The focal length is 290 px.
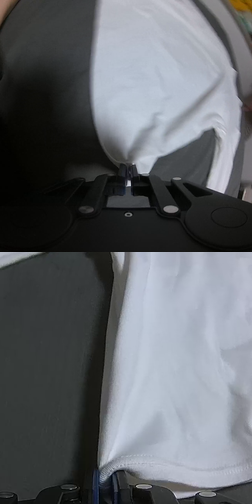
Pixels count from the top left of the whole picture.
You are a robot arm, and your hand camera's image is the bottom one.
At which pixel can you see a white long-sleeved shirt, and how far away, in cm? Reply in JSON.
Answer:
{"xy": [214, 336], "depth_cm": 25.2}

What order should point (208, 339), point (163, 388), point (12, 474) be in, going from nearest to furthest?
point (12, 474), point (163, 388), point (208, 339)

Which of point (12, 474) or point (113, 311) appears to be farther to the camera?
point (113, 311)

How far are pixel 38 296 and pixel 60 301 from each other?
2.1 cm

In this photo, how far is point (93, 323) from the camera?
24.0cm

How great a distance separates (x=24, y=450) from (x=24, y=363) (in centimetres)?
6.8

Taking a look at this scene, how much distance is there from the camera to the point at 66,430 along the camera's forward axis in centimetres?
18.4

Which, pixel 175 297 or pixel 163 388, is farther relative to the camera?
pixel 175 297

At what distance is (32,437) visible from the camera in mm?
176

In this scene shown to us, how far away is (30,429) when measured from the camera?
179mm

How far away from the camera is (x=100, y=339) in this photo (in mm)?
231

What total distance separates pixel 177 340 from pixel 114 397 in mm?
88

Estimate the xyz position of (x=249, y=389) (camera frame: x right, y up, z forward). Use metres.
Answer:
(0.101, -0.008, 0.223)

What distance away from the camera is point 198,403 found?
0.206 meters

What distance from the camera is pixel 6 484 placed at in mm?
156

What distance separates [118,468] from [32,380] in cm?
9.3

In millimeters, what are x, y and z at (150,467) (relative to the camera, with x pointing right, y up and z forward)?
(14, -50, 158)

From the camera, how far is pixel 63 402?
19.5 cm
